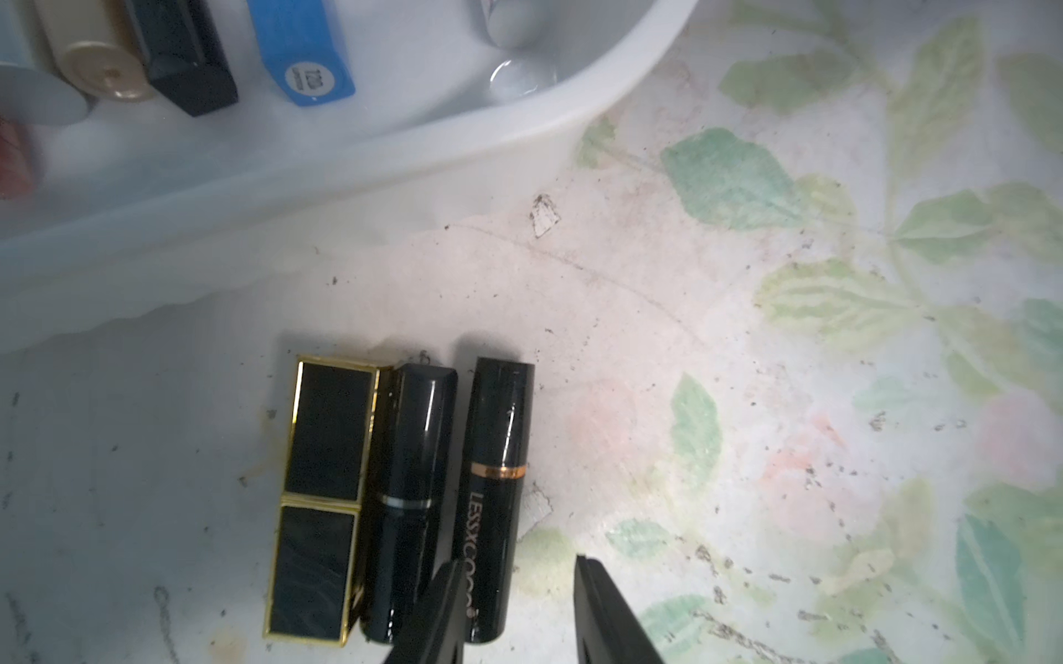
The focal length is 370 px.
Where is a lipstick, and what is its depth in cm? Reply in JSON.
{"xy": [504, 381], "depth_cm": 11.0}
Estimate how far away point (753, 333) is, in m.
0.128
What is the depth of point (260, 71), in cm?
11.5
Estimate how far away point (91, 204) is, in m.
0.114
